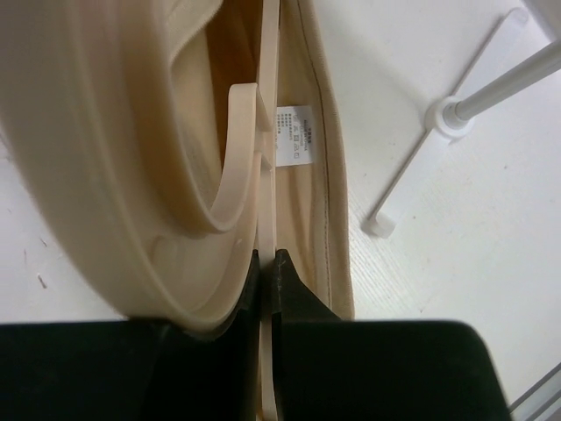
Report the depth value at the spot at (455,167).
approximately 18.6in
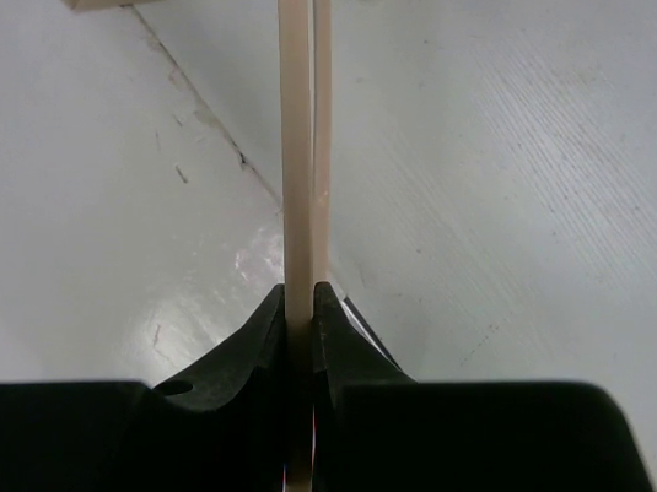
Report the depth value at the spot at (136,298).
approximately 18.0in
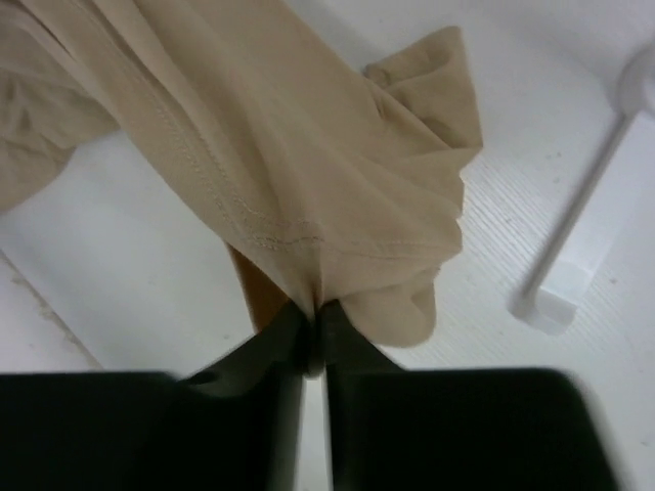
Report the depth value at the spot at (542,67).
approximately 11.5in
